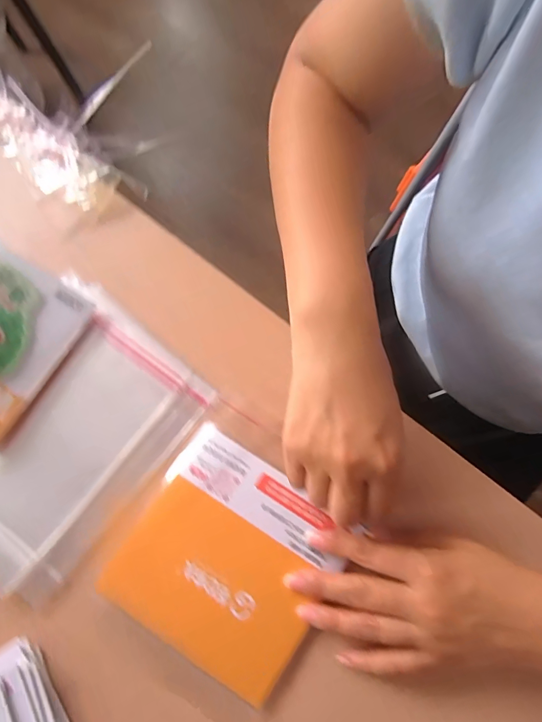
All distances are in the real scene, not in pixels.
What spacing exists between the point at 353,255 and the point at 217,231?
3.438 ft

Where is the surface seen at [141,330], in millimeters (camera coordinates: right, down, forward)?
(-100, -20, 315)

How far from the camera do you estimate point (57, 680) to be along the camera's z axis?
255mm

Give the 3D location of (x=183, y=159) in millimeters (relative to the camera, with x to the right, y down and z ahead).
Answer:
(-247, -560, 1215)

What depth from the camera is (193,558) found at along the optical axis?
0.861ft

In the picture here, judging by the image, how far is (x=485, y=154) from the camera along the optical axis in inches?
8.57

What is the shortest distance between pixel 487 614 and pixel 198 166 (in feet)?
4.171

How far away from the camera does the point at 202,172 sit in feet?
4.025

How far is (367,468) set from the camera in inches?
8.39

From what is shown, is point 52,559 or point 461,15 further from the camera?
point 52,559

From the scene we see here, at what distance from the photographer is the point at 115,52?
4.779 ft

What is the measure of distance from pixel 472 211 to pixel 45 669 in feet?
1.312

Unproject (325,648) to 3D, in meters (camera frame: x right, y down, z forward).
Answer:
(0.036, 0.193, 0.245)

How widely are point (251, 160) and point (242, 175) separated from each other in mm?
52

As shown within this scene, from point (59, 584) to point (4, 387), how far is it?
14.7 cm

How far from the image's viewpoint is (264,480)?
27.3 centimetres

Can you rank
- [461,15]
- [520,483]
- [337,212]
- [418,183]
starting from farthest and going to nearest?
[418,183], [520,483], [337,212], [461,15]

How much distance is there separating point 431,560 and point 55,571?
0.254 meters

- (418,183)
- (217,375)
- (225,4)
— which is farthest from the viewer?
(225,4)

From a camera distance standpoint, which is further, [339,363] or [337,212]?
[337,212]

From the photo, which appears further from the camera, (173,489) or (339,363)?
(173,489)

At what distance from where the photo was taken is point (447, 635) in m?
0.213

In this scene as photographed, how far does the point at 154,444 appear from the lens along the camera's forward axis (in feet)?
0.956
